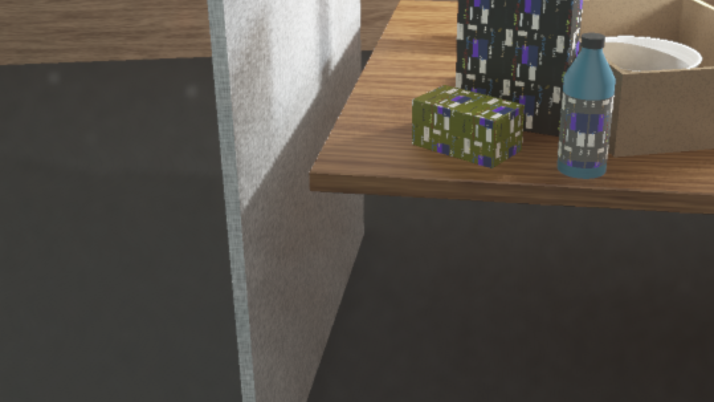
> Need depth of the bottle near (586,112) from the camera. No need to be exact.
The camera is 1.1 m from the bottle near (586,112).
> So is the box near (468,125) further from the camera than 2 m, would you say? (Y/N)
N
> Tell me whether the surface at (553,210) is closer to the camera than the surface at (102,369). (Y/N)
N
